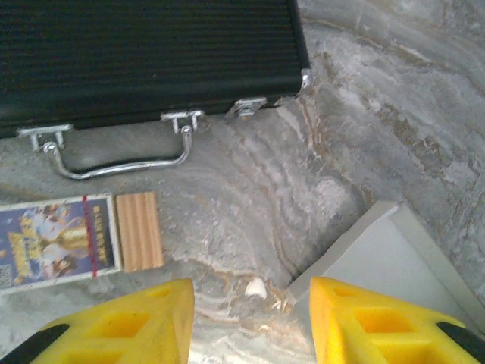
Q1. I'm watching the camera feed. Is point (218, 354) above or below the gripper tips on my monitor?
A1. below

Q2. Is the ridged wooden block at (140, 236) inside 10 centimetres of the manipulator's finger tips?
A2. nope

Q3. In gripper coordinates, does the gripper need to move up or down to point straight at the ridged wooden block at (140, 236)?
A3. down

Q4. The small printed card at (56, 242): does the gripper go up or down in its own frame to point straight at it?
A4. down

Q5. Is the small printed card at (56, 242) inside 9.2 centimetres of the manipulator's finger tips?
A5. nope

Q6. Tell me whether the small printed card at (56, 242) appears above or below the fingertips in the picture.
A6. above

